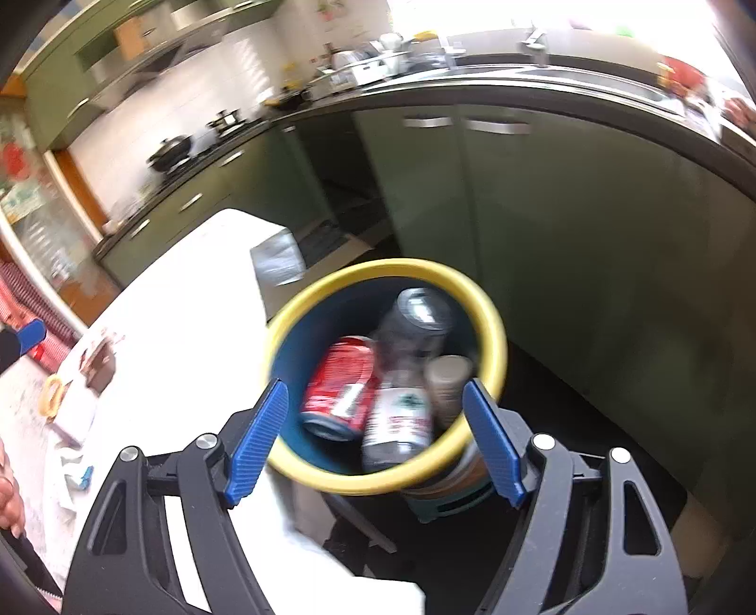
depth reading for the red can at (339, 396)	289mm
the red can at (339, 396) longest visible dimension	122mm
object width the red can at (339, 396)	73mm
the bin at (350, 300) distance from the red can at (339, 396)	109mm
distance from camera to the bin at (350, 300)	332mm
